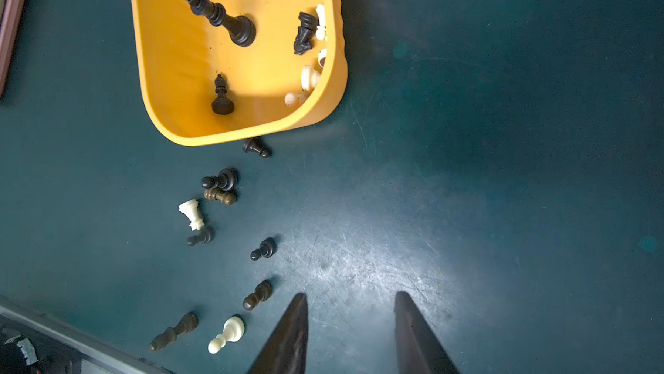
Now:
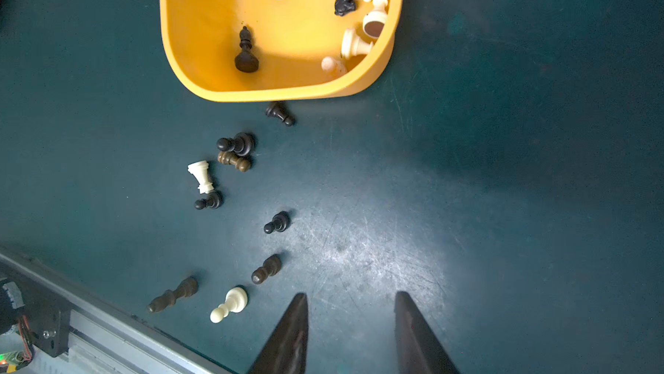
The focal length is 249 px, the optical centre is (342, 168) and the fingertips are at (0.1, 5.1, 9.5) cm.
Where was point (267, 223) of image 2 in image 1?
[253, 250]
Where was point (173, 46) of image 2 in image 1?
[152, 103]
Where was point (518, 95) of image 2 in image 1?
[463, 103]
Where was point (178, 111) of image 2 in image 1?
[164, 160]
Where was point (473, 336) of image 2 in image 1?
[457, 336]
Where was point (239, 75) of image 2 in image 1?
[217, 118]
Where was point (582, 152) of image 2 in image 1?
[527, 147]
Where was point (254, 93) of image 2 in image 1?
[229, 134]
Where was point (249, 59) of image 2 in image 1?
[225, 102]
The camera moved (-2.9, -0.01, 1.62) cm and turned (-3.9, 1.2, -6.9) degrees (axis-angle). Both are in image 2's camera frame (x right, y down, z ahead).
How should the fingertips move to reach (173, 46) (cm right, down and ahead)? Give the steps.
Match in image 1: (152, 103)
Lens distortion: small
With the camera's turn undone = (152, 103) rotated by (3.9, -1.2, 6.9) degrees = (150, 60)
Parallax in x = 150 − 173 = -23 px
Pixels from centre = 150 − 342 = -192 px
Depth = (focal length × move right − pixels from centre × move ahead) / parallax = (249 × (-2.9) − (-192) × 1.62) / (-23) = (-722.1 − (-311.04)) / (-23) = -411.06 / (-23) = 17.9 cm
Right of the camera ≈ -12.2 cm
Down from the camera ≈ -8.2 cm
From the fingertips = (right, down, depth) − fingertips = (-12.2, -8.2, 17.9) − (0.1, 5.1, 9.5) = (-12.3, -13.3, 8.4) cm
Would closing now pinch that exact spot? no
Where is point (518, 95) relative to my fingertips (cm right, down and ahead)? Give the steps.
Match in image 1: (463, 103)
Lens distortion: small
With the camera's turn undone = (463, 103) rotated by (3.9, -1.2, 6.9) degrees = (467, 100)
Parallax in x = 467 − 518 = -51 px
Pixels from centre = 467 − 342 = 125 px
Depth = (focal length × move right − pixels from centre × move ahead) / parallax = (249 × (-2.9) − 125 × 1.62) / (-51) = (-722.1 − 202.5) / (-51) = -924.6 / (-51) = 18.1 cm
Right of the camera ≈ 12.8 cm
Down from the camera ≈ -5.0 cm
From the fingertips = (right, down, depth) − fingertips = (12.8, -5.0, 18.1) − (0.1, 5.1, 9.5) = (12.7, -10.1, 8.6) cm
Would closing now pinch that exact spot? no
